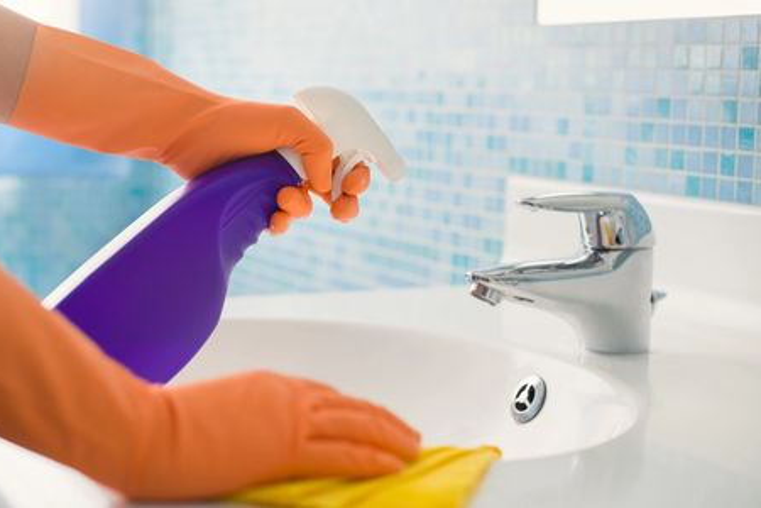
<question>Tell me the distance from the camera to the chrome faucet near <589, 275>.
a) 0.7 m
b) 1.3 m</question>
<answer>b) 1.3 m</answer>
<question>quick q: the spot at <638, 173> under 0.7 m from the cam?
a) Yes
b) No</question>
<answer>b) No</answer>
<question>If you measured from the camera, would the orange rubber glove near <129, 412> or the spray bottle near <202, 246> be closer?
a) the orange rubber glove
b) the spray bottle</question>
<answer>a) the orange rubber glove</answer>
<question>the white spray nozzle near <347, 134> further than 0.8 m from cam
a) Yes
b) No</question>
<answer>a) Yes</answer>
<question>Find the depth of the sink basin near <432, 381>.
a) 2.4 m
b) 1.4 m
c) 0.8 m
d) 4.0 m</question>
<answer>b) 1.4 m</answer>
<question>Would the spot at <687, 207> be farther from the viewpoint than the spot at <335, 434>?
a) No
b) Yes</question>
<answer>b) Yes</answer>
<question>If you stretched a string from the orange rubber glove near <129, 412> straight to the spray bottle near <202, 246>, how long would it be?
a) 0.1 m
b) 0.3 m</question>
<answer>b) 0.3 m</answer>
